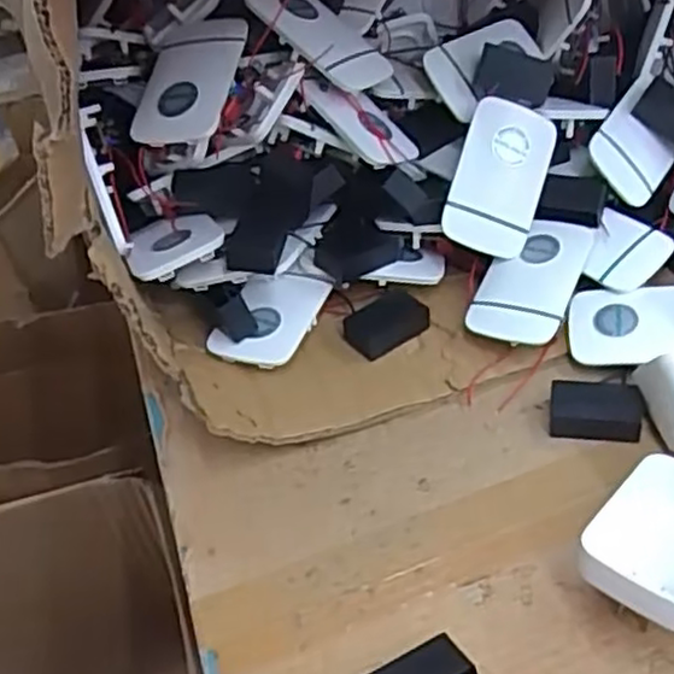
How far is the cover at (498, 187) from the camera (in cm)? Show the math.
Opposite edges: (522, 105), (476, 252)
Actual span ≈ 9.8 cm
Span in the image = √((522 − 476)² + (252 − 105)²) = 154 px
Focal length ≈ 810 px
Depth = focal length × actual span / span in the image = 810 × 9.8 / 154 = 51.5 cm
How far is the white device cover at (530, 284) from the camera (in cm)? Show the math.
Opposite edges: (554, 221), (505, 343)
Actual span ≈ 8.3 cm
Span in the image = √((554 − 505)² + (343 − 221)²) = 131 px
Depth = focal length × actual span / span in the image = 810 × 8.3 / 131 = 51.3 cm
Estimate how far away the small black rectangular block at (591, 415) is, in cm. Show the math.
Opposite edges: (548, 407), (645, 413)
Actual span ≈ 5.4 cm
Span in the image = √((645 − 548)² + (413 − 407)²) = 97 px
Depth = focal length × actual span / span in the image = 810 × 5.4 / 97 = 45.1 cm
